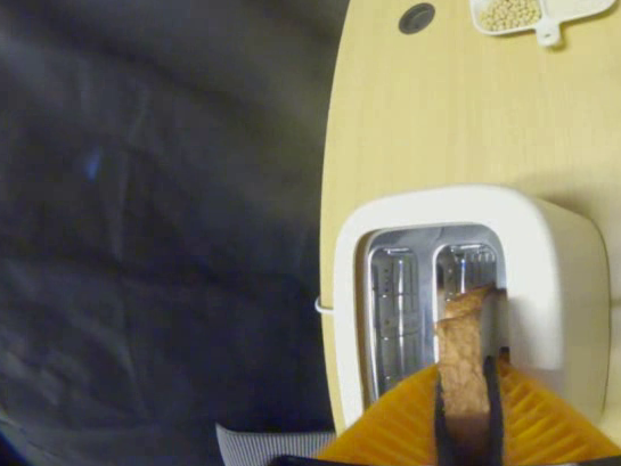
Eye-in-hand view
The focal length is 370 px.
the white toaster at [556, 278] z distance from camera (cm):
11.2
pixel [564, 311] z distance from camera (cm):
11.1
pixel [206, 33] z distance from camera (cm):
52.5
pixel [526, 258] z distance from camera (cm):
12.0
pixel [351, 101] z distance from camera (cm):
46.3
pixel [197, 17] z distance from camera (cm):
50.5
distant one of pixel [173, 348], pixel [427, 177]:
pixel [173, 348]
